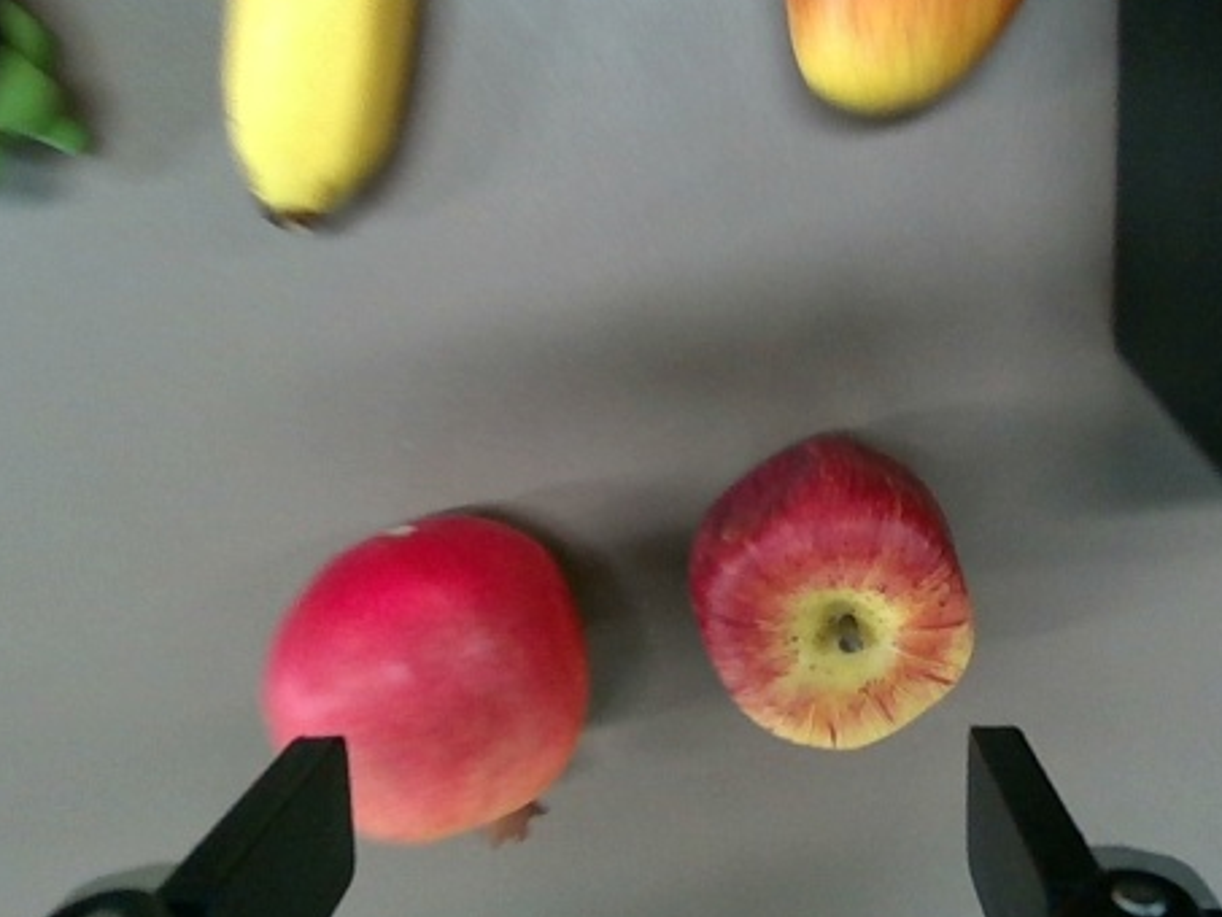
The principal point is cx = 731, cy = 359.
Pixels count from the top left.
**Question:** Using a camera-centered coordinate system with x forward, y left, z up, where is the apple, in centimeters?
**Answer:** (23.5, -2.3, -5.3)

